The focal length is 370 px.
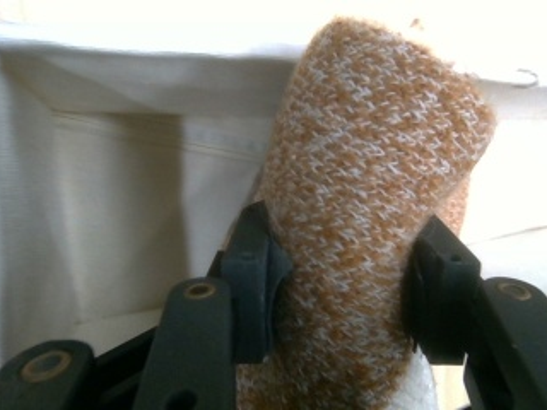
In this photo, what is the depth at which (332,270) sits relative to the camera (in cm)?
8.3

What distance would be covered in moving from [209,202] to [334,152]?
126mm

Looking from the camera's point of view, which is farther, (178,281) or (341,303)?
(178,281)

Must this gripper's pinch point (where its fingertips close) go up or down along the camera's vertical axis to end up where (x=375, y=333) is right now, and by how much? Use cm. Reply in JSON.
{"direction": "down", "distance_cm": 2.2}

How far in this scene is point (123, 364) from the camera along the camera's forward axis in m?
0.069

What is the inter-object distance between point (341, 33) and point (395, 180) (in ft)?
0.114

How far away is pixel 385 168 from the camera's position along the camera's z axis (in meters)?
0.080

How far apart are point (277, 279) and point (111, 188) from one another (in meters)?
0.125

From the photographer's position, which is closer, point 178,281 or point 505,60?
point 178,281

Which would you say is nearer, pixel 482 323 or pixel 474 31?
pixel 482 323

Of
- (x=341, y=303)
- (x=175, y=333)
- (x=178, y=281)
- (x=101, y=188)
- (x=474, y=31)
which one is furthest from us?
(x=474, y=31)

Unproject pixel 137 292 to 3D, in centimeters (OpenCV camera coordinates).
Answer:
(-6.8, 4.4, 19.1)

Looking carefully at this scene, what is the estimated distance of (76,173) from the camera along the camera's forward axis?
172 millimetres

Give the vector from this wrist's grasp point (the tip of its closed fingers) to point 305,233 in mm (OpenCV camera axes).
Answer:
(-9, 0, -26)

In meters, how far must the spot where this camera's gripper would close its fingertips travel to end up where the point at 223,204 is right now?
0.100

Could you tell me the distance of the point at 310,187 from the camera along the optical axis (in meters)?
0.085

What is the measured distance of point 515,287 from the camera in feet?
0.232

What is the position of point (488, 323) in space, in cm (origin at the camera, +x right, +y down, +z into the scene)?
(3.9, 2.2, 6.5)

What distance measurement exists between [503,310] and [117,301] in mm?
174

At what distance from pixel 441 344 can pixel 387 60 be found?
0.203 ft

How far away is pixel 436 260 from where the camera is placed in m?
0.077

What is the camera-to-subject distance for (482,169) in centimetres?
28.0

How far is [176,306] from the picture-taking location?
0.224 ft

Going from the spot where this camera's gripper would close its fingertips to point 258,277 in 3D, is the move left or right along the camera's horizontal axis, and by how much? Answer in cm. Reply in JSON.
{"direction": "left", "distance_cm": 1.9}

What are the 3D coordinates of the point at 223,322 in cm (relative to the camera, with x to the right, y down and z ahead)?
(-0.8, 2.0, 6.4)

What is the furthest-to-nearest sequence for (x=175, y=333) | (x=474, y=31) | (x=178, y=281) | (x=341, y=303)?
(x=474, y=31)
(x=178, y=281)
(x=341, y=303)
(x=175, y=333)
